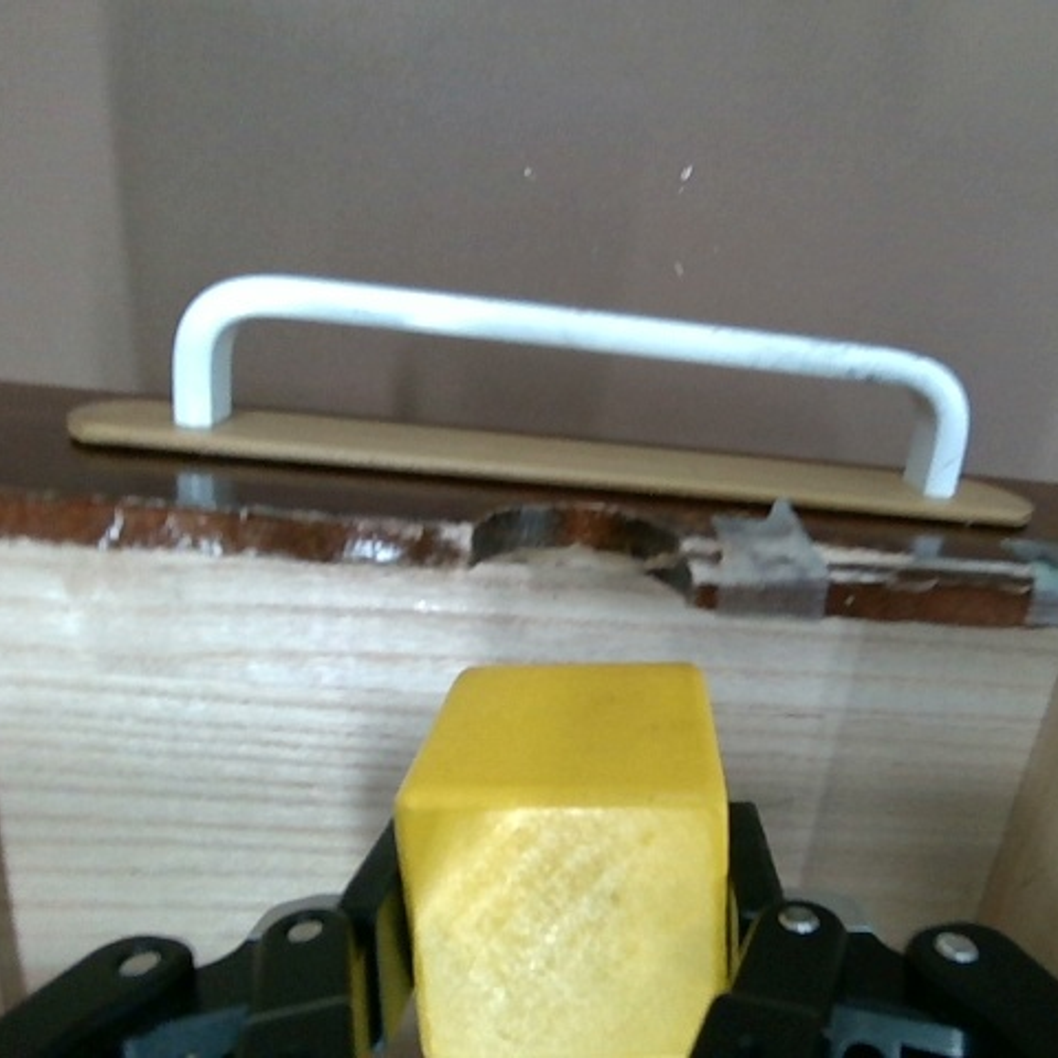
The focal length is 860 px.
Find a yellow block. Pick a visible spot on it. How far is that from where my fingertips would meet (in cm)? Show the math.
Where the fingertips would meet: at (575, 843), depth ≈ 16.4 cm
Yellow block: at (563, 847), depth ≈ 12.5 cm
Forward = object depth − fingertip depth = 12.5 − 16.4 = -3.9 cm
Right of the fingertips ≈ 0.1 cm
Down from the fingertips ≈ -1.4 cm
Total distance = √(forward² + right² + down²) = √((-3.9)² + 0.1² + (-1.4)²) = 4.1 cm
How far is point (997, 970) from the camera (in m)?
0.101
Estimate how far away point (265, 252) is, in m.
0.294
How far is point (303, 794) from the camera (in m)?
0.234
